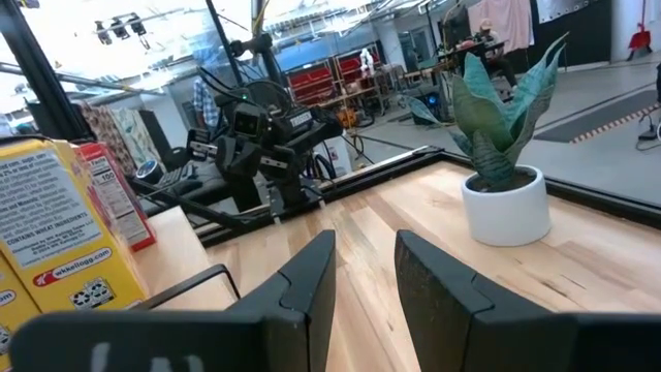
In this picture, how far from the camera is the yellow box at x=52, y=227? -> 16.8 cm
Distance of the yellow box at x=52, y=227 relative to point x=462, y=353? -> 19.8 cm
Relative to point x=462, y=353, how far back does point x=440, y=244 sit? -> 41.3 cm
